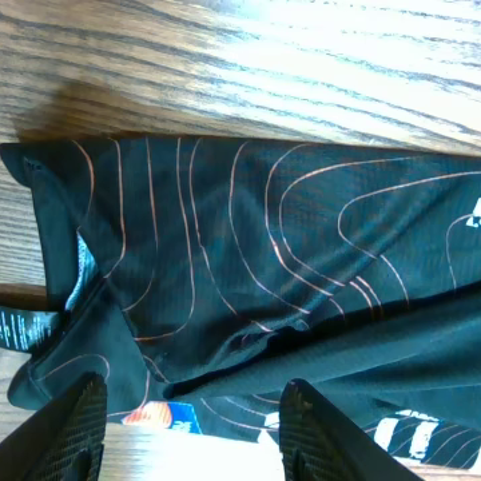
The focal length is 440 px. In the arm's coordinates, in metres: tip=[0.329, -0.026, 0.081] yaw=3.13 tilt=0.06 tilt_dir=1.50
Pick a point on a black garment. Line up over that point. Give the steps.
Black garment: pixel (386, 274)
Going straight down, the gripper lands at: (195, 226)
Gap right in the picture ≈ 0.080 m
Gap up in the picture ≈ -0.023 m
Picture right, in the arm's axes = (cos(yaw), sin(yaw)) = (cos(3.13), sin(3.13)) = (-1.000, 0.012)
Picture up, in the arm's axes = (-sin(yaw), cos(yaw)) = (-0.012, -1.000)
Move = gap right × picture right + gap up × picture up = 0.080 × (-1.000, 0.012) + (-0.023) × (-0.012, -1.000) = (-0.080, 0.024) m
New position = tip + move = (0.329, -0.026) + (-0.080, 0.024) = (0.249, -0.002) m
Distance to move = √((-0.080)² + 0.024²) = 0.084 m
Lined up before moving (within 0.02 m)? 0.084 ≥ 0.02, so no
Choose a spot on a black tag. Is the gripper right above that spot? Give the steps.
Black tag: pixel (10, 328)
Going straight down, the gripper lands at: (195, 226)
Gap right in the picture ≈ -0.084 m
Gap up in the picture ≈ -0.057 m
Picture right, in the arm's axes = (cos(yaw), sin(yaw)) = (cos(3.13), sin(3.13)) = (-1.000, 0.012)
Picture up, in the arm's axes = (-sin(yaw), cos(yaw)) = (-0.012, -1.000)
Move = gap right × picture right + gap up × picture up = -0.084 × (-1.000, 0.012) + (-0.057) × (-0.012, -1.000) = (0.085, 0.056) m
New position = tip + move = (0.329, -0.026) + (0.085, 0.056) = (0.414, 0.030) m
Distance to move = √(0.085² + 0.056²) = 0.102 m
Lined up (within 0.02 m)? 0.102 ≥ 0.02, so no
